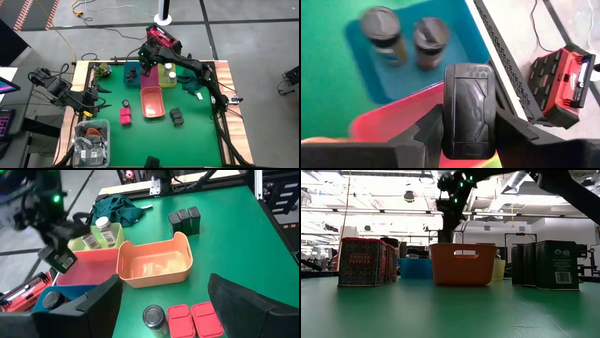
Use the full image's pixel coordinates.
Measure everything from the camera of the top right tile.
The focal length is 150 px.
Query: How much does the dark grey boxy pack at (x=468, y=109) measure along its longest side? Answer in a sentence.
Result: In the real world, the longest dimension of the dark grey boxy pack at (x=468, y=109) is about 54 millimeters.
Query: I'm about to grab the dark grey boxy pack at (x=468, y=109). How wide is it? Answer in a sentence.
Result: The dark grey boxy pack at (x=468, y=109) has a width of 30 millimeters.
